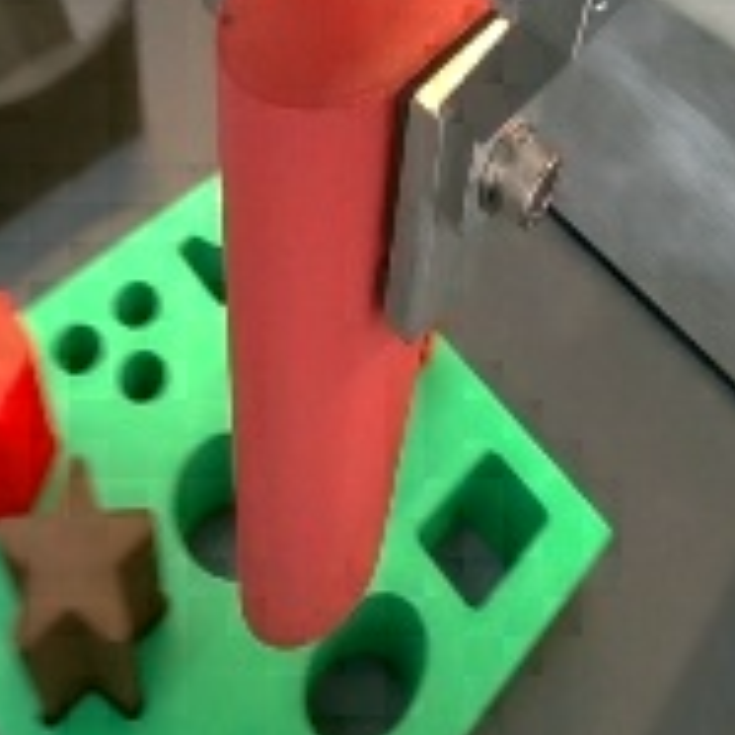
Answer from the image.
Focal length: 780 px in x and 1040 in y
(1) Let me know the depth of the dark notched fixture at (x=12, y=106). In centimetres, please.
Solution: 39.2cm from the camera.
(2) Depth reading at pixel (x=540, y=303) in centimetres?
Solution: That's 46.2cm.
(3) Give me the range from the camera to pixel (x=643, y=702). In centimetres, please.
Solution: About 36.1cm.
